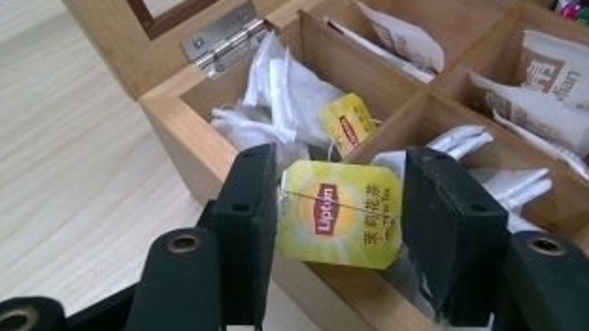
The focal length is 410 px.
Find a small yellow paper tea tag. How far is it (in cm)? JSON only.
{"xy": [340, 212], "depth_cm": 9.9}
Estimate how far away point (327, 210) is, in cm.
9.9
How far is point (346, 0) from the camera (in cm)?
20.1
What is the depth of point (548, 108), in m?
0.16
